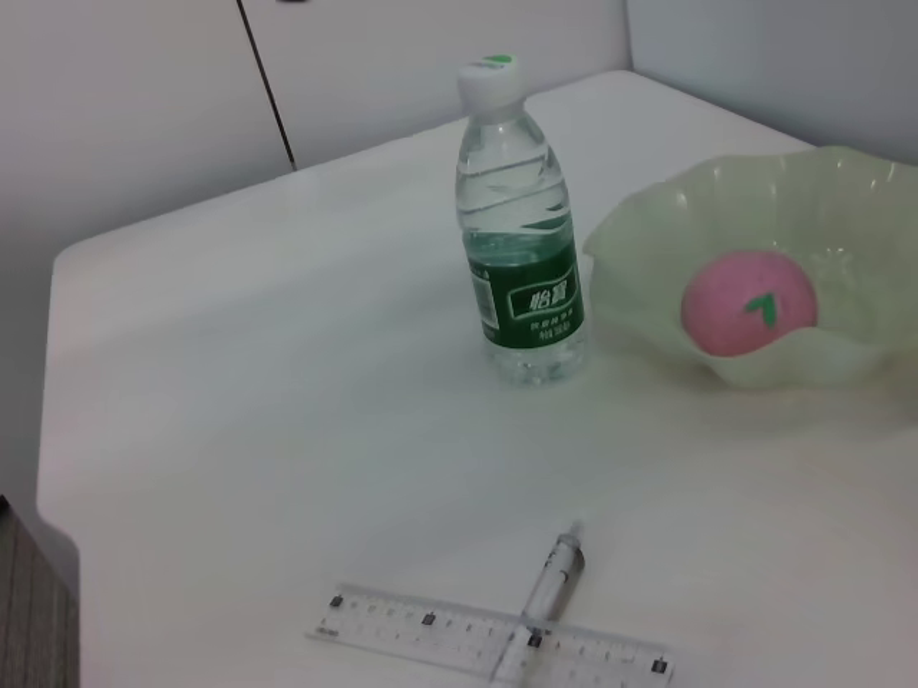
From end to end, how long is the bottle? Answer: 177 mm
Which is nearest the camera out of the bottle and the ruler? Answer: the ruler
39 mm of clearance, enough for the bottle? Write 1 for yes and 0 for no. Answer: 0
